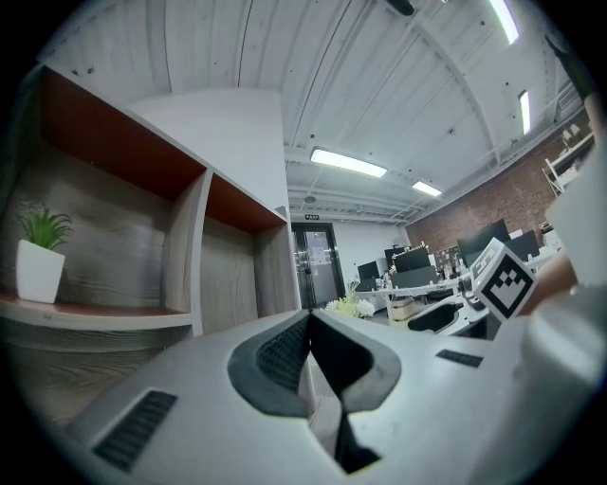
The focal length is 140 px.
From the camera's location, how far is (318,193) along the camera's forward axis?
106.25 inches

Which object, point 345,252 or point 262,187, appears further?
point 345,252

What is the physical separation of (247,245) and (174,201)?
0.233 meters

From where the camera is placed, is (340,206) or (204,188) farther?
(340,206)

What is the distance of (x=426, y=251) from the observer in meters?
1.609

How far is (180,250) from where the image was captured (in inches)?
6.04

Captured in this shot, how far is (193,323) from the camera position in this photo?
117mm

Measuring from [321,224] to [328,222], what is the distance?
7.87 inches

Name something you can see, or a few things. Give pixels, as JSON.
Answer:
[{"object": "small potted plant", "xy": [39, 255]}, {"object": "flowers", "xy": [351, 308]}]

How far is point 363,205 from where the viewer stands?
3.417m

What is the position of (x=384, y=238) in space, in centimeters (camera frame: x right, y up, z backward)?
(246.8, 8.0, -412.3)

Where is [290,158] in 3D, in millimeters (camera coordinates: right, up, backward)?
(-198, 1112, -1768)

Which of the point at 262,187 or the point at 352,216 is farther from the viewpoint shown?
the point at 352,216

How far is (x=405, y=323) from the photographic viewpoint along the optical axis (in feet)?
6.075

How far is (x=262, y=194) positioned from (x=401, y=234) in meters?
5.146

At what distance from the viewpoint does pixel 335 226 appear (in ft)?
12.516

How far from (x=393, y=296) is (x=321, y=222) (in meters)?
2.491

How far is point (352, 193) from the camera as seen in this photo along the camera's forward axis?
9.241 ft
